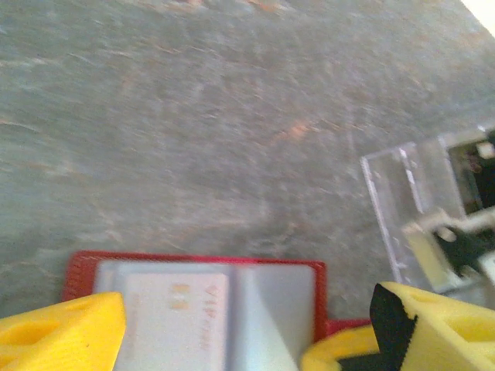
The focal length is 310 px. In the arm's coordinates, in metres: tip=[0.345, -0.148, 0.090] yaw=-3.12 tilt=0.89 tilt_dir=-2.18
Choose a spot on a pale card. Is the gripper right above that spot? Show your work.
Pale card: at (178, 317)
Going straight down, the gripper lands at: (168, 284)
Error right in the image: about 0.006 m
Error up in the image: about -0.015 m
Image right, in the arm's axes = (cos(yaw), sin(yaw)) = (cos(-3.12), sin(-3.12)) = (-1.000, -0.022)
Image up, in the arm's axes = (-sin(yaw), cos(yaw)) = (0.022, -1.000)
Move = error right * image right + error up * image up = 0.006 * (-1.000, -0.022) + (-0.015) * (0.022, -1.000) = (-0.006, 0.015) m
Goal = tip + move = (0.345, -0.148) + (-0.006, 0.015) = (0.339, -0.133) m
Distance to move = sqrt((-0.006)^2 + 0.015^2) = 0.016 m
Lined up (within 0.02 m)? 0.016 < 0.02, so yes
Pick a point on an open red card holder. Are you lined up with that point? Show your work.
Open red card holder: at (193, 260)
Going straight down, the gripper lands at: (168, 284)
Error right in the image: about 0.018 m
Error up in the image: about 0.011 m
Image right, in the arm's axes = (cos(yaw), sin(yaw)) = (cos(-3.12), sin(-3.12)) = (-1.000, -0.022)
Image up, in the arm's axes = (-sin(yaw), cos(yaw)) = (0.022, -1.000)
Move = error right * image right + error up * image up = 0.018 * (-1.000, -0.022) + 0.011 * (0.022, -1.000) = (-0.018, -0.011) m
Goal = tip + move = (0.345, -0.148) + (-0.018, -0.011) = (0.327, -0.159) m
Distance to move = sqrt((-0.018)^2 + (-0.011)^2) = 0.021 m
Lined up (within 0.02 m)? 0.021 >= 0.02, so no
